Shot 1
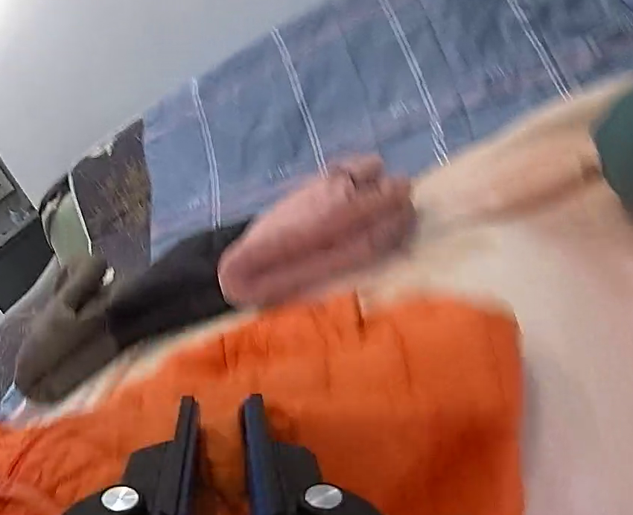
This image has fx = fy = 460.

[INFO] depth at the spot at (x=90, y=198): 1.47 meters.
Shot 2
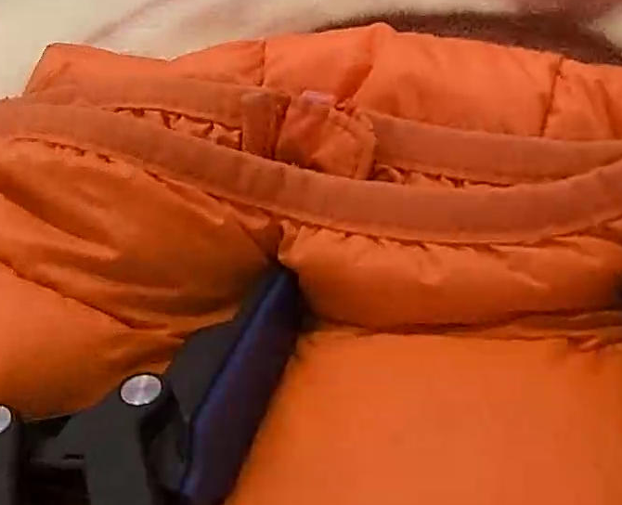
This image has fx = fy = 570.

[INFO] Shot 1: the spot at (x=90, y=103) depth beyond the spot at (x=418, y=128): 0.46 meters.
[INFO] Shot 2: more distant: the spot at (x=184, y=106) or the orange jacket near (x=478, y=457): The spot at (x=184, y=106).
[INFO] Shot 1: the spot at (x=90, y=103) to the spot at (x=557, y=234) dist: 1.57 meters.
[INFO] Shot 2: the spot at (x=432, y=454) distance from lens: 0.08 meters.
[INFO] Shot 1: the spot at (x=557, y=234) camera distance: 0.43 meters.
